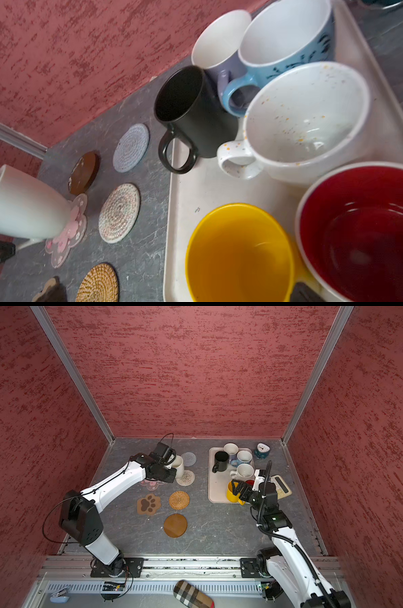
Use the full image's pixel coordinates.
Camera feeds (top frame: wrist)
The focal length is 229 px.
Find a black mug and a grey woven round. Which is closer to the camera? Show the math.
Black mug: pixel (190, 116), depth ≈ 26.7 cm
Grey woven round: pixel (131, 147), depth ≈ 48.2 cm
Depths: 26.7 < 48.2
Answer: black mug
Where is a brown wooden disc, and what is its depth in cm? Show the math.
Position in the image: (84, 172)
Edges: (73, 194), (95, 151)
Apparent size = sqrt((95 - 73)^2 + (194 - 151)^2) = 48 px
True size ≈ 11.3 cm
Depth = focal length * true size / apparent size = 229 * 11.3 / 48 = 53.9 cm
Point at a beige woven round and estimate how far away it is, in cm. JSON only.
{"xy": [119, 212], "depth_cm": 41.8}
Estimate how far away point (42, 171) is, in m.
0.78
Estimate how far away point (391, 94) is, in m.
0.22
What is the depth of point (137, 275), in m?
0.34
